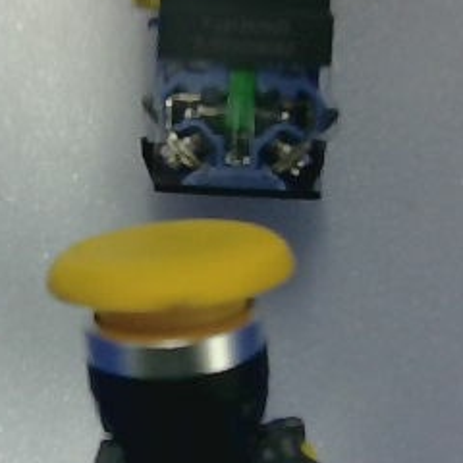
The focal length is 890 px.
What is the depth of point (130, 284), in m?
0.14
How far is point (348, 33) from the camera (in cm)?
19.7
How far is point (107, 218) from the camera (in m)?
0.20
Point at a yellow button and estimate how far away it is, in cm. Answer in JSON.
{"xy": [190, 265], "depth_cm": 13.8}
